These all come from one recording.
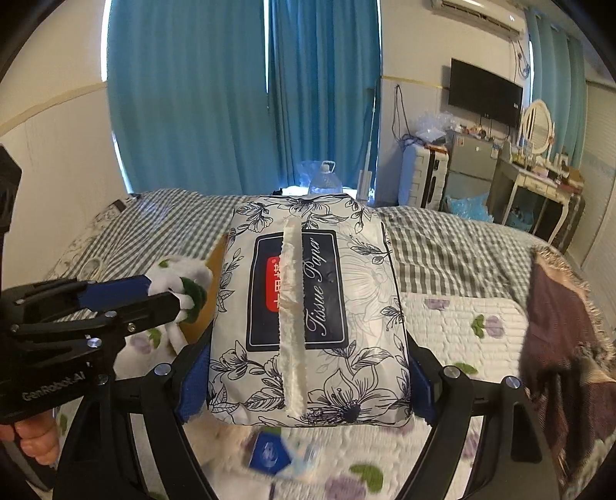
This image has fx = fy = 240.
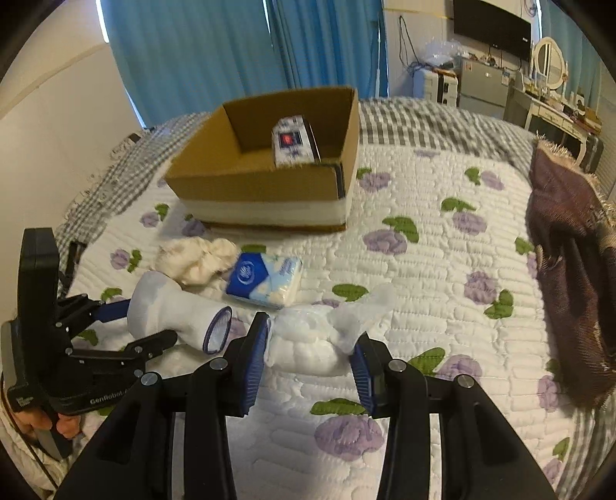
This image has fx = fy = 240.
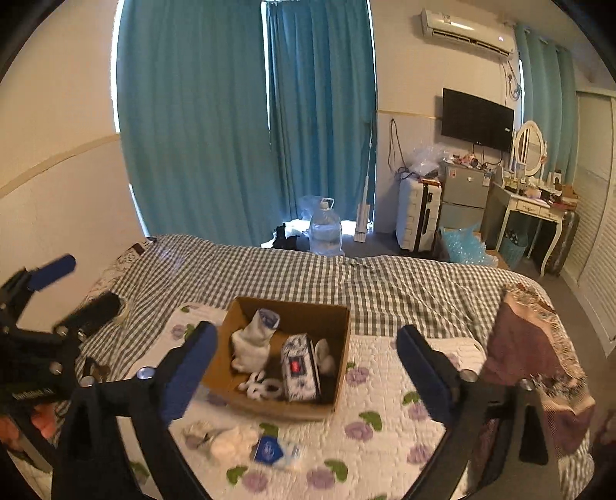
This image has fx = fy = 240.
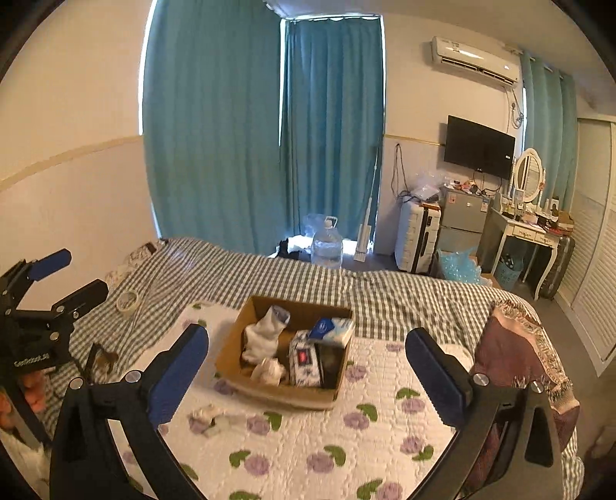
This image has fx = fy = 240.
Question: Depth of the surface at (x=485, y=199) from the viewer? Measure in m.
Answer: 1.442

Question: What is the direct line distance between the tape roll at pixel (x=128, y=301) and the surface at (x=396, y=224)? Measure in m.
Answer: 2.144

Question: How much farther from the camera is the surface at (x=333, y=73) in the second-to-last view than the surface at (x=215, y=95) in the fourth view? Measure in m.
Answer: 0.516

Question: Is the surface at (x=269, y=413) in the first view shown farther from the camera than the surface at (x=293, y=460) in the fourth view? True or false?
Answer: False

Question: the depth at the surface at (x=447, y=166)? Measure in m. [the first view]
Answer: 1.390

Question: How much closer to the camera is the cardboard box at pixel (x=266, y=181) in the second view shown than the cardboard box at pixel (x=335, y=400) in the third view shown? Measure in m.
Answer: 0.068

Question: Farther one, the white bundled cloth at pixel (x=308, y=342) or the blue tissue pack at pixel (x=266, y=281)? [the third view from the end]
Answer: blue tissue pack

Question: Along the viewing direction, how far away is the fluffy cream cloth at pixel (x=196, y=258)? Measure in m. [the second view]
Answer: 0.243

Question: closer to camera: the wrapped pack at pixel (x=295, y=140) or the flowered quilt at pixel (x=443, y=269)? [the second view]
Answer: flowered quilt

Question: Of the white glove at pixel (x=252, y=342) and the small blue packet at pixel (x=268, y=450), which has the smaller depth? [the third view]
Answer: small blue packet

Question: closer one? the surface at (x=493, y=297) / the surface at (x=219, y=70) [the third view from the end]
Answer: surface at (x=493, y=297)

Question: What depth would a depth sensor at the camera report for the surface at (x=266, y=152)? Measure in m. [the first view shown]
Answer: 1.814

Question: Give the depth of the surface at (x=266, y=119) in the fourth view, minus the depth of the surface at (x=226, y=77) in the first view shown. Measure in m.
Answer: 0.637

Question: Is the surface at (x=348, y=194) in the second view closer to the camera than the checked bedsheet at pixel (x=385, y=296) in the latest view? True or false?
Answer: True

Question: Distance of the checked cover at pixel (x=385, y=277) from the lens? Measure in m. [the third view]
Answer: 0.583

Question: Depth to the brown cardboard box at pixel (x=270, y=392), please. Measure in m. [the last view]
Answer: 0.357

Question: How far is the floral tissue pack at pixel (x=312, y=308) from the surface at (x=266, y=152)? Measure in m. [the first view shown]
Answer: 1.979

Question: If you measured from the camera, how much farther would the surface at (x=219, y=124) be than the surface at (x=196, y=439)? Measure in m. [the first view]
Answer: 0.934

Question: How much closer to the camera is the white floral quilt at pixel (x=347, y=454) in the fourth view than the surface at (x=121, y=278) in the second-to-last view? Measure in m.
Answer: 0.357

